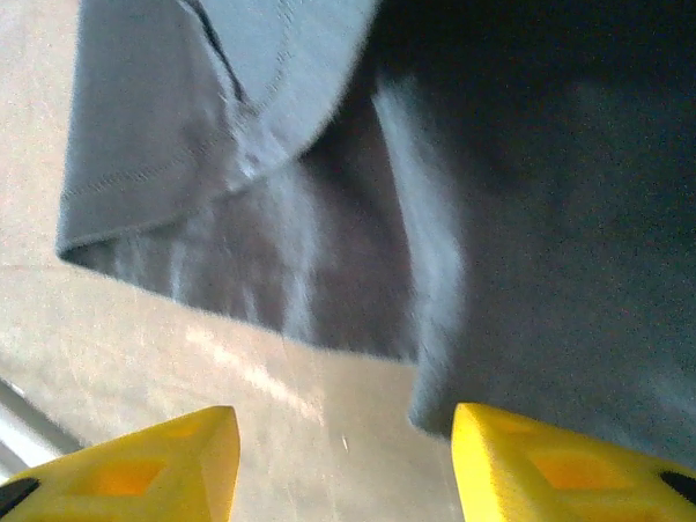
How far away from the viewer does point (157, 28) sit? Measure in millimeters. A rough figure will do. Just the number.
164
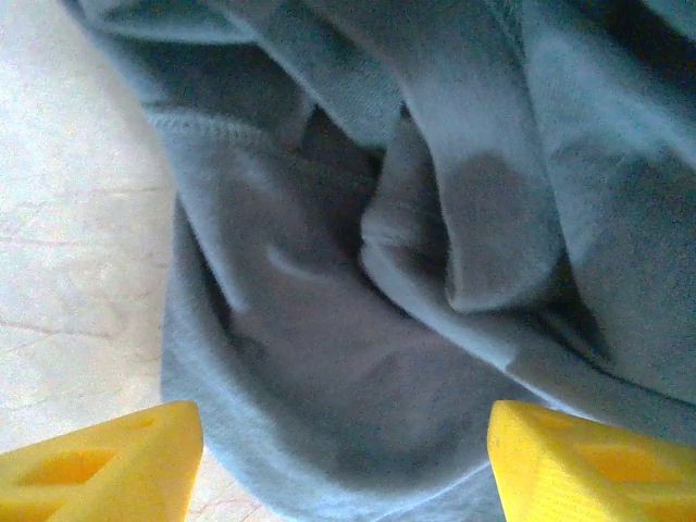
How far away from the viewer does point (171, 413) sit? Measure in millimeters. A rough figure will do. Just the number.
82
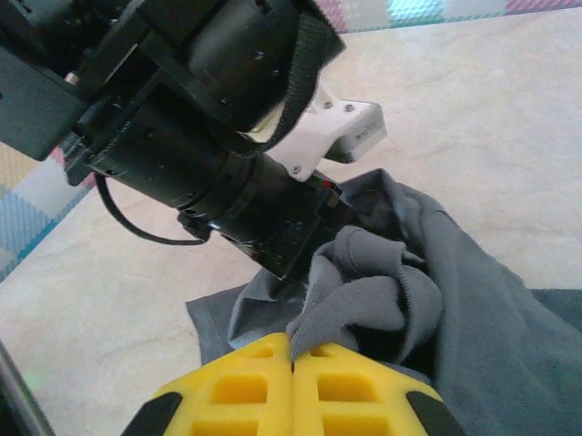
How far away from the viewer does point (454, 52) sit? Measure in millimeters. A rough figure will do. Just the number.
475
